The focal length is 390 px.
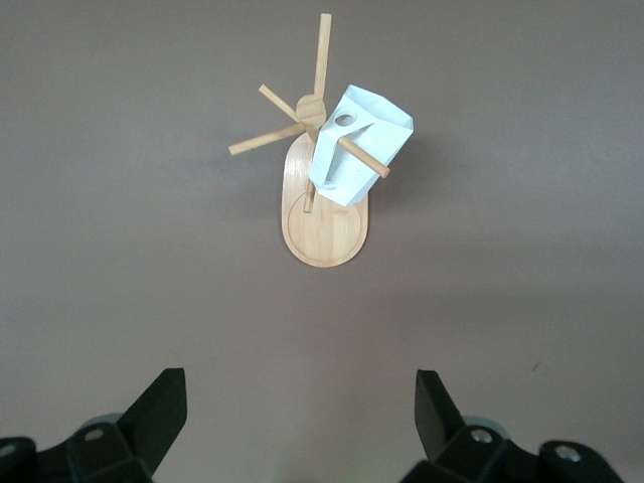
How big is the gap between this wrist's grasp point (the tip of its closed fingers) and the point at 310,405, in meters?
0.552

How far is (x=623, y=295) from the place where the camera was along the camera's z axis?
625 millimetres

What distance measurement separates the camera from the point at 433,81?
597 mm

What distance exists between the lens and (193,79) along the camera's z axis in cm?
61.3

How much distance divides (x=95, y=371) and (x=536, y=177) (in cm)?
81.3

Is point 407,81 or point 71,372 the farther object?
point 71,372

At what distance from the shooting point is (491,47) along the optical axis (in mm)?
587

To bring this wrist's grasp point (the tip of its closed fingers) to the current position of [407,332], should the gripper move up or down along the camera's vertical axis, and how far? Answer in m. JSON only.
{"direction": "down", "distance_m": 0.082}

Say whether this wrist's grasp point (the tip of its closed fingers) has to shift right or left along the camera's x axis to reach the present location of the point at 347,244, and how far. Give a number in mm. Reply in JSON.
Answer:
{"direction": "right", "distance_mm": 46}

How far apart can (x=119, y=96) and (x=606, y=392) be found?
0.937 meters

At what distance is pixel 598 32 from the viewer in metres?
0.578

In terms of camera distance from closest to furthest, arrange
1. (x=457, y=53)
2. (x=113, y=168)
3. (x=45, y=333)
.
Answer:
1. (x=457, y=53)
2. (x=113, y=168)
3. (x=45, y=333)

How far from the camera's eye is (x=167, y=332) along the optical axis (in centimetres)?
66.8

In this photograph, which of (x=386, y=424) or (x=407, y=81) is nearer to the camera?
(x=407, y=81)

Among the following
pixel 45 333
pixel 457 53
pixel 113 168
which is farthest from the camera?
pixel 45 333

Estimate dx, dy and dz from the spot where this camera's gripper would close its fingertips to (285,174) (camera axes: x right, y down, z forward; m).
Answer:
(-0.053, -0.175, 0.452)

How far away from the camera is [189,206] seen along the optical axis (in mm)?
639

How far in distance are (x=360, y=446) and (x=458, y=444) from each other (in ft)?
2.132

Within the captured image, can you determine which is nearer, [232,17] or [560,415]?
[232,17]

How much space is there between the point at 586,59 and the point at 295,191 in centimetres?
48.4

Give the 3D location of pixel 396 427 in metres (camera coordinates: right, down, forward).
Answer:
(0.124, 0.314, 0.671)

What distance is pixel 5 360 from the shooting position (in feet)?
2.257

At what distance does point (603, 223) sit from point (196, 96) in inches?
26.61

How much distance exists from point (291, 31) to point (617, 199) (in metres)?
0.573

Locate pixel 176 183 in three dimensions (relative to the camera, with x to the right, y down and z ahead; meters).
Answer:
(-0.243, -0.102, 0.635)

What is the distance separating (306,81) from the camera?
606mm

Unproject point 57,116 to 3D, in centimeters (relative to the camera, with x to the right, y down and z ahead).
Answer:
(-43.5, -21.1, 62.9)
